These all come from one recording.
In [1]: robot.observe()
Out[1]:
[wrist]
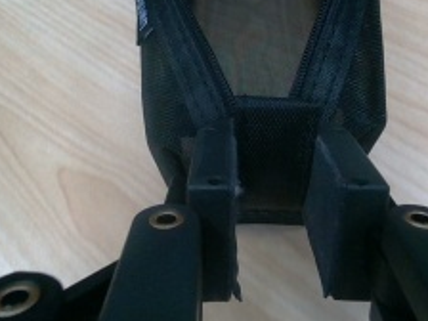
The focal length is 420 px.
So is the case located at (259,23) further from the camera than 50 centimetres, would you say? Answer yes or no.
no
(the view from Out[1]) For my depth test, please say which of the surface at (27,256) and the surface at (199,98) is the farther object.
the surface at (27,256)
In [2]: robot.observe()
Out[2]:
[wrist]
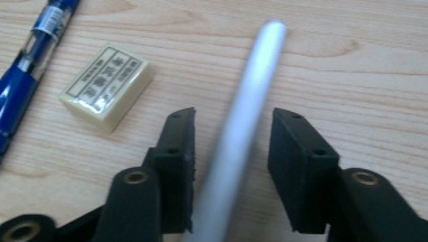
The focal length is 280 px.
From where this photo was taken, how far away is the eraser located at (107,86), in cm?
approx. 10.9 centimetres
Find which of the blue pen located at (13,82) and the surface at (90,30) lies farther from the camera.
the surface at (90,30)
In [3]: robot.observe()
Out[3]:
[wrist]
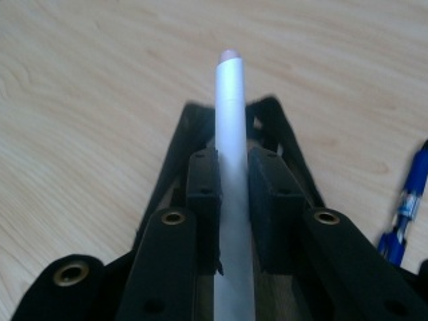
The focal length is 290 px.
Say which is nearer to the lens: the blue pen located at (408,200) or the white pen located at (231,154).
the white pen
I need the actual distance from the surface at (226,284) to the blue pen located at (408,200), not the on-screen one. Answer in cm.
approx. 16.7 centimetres
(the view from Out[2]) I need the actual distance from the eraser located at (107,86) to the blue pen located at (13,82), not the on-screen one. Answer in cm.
approx. 4.0 centimetres
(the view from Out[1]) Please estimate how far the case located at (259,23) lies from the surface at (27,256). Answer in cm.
approx. 15.6 centimetres
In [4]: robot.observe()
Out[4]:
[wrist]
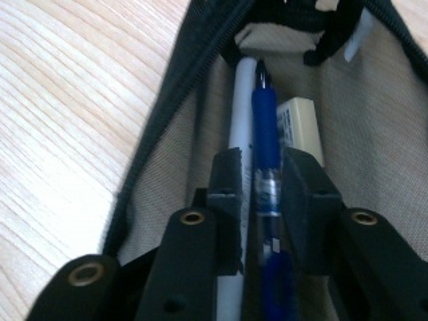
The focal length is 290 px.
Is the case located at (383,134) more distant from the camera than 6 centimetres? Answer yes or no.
yes
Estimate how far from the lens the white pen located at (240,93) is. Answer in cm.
approx. 13.2 centimetres
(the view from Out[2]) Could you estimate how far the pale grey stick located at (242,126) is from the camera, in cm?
approx. 11.2 centimetres
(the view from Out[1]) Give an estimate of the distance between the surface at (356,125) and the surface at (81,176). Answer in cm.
approx. 11.7 centimetres
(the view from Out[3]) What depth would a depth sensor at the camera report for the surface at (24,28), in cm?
approx. 35.3 centimetres
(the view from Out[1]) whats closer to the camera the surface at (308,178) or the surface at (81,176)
the surface at (308,178)
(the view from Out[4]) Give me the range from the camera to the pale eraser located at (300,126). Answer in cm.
approx. 10.9 centimetres
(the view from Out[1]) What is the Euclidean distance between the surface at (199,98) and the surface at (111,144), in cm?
approx. 9.7 centimetres
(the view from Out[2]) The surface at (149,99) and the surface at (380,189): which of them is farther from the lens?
the surface at (149,99)
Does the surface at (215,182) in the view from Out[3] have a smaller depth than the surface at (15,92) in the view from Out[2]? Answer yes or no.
yes
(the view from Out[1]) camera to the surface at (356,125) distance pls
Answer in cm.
approx. 10.6 centimetres
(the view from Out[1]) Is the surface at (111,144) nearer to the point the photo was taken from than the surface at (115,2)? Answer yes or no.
yes
